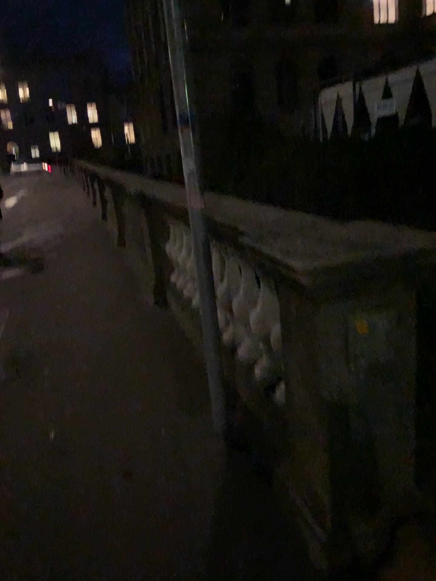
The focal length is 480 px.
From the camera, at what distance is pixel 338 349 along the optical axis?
4.88 feet

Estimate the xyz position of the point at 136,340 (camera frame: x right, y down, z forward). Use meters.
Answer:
(-0.60, 0.42, 3.59)

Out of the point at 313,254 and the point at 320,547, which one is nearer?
the point at 313,254

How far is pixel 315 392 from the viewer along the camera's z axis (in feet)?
5.28

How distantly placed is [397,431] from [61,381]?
2.16 metres

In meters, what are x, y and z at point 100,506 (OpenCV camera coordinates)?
(-0.48, 0.91, 1.98)

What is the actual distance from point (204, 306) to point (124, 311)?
228 centimetres

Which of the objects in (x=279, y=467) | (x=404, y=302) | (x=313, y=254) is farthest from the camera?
(x=279, y=467)

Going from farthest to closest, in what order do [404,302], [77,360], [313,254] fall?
[77,360] → [404,302] → [313,254]

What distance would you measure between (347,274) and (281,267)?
9.9 inches

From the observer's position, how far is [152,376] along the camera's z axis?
300cm

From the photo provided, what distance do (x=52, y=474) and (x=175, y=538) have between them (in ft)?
2.44

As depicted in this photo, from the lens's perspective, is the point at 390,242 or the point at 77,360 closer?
the point at 390,242

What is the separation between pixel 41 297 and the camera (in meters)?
4.95

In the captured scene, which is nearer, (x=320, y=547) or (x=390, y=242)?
(x=390, y=242)

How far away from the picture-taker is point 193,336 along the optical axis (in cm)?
361

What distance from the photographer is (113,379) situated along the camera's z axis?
3027 mm

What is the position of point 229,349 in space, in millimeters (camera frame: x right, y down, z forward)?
(73, 386, 2844)

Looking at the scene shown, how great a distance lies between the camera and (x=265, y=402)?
2301 millimetres

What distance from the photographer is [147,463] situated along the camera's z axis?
2.20 metres

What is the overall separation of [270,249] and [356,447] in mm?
728

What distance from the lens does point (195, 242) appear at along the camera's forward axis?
2031mm

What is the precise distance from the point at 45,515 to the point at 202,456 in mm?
692
